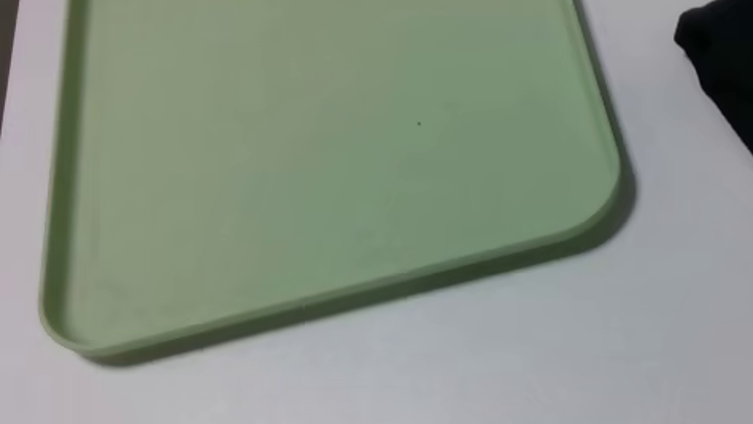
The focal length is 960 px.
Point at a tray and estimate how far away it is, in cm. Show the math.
Position in the image: (316, 88)
Edge pixels: (59, 115), (612, 115)
Size in the image = 612 − 59 = 553 px
Physical size ≈ 27.7 cm
Depth = focal length × physical size / size in the image = 960 × 27.7 / 553 = 48.1 cm
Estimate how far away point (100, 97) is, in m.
0.499
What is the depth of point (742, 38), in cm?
41.7
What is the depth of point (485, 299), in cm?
40.7
